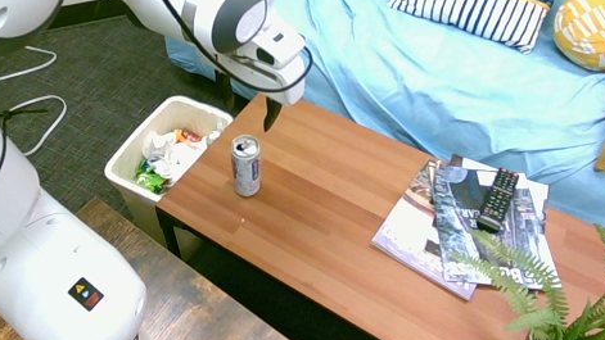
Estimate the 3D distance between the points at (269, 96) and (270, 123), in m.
0.066
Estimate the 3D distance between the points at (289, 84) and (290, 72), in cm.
1.8
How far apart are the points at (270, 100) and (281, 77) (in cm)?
8.3
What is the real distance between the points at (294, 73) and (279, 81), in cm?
2.9
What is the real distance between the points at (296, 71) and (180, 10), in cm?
20.9
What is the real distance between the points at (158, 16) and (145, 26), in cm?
3.9
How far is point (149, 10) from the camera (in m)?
0.662
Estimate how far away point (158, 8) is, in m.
0.656
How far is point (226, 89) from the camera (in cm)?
89.9
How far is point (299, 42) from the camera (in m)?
0.757
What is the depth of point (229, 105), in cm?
92.5
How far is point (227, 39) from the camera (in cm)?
64.0
